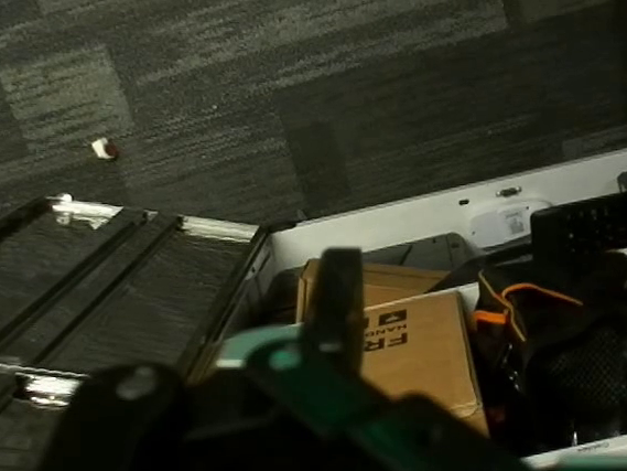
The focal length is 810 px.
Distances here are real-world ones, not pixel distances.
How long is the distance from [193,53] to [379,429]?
1617mm

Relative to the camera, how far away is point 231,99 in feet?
5.430

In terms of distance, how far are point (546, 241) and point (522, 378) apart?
0.451 m

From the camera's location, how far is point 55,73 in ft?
5.573

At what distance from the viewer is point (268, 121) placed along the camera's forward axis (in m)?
1.653

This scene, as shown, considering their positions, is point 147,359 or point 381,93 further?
point 381,93

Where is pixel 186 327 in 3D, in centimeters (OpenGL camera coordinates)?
(-16.1, -11.9, -109.0)

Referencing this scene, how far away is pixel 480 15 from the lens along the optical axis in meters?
1.539

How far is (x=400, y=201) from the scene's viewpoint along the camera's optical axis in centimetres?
152.9

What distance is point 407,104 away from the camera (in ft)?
5.251

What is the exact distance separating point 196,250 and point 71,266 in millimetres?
204

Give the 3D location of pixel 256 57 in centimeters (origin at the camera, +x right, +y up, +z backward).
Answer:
(-10.9, 35.0, -162.7)

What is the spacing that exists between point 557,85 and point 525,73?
68mm

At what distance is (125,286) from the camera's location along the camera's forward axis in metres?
1.224

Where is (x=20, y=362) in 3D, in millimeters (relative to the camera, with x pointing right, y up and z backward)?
(-327, -144, -978)

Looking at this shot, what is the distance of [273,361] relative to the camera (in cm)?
11.5

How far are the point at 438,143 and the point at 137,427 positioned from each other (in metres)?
1.545

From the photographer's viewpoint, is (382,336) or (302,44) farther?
(302,44)

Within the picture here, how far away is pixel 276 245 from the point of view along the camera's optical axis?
1564mm

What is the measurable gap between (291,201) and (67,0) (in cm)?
57.5
